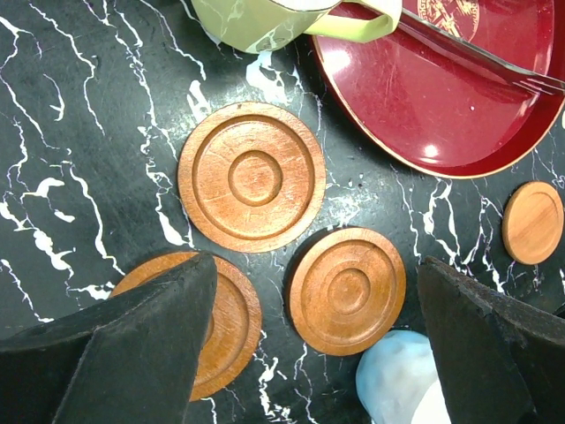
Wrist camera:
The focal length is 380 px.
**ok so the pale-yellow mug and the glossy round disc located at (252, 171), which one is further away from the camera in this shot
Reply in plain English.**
The more distant is the glossy round disc.

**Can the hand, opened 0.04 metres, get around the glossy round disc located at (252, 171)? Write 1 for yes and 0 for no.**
0

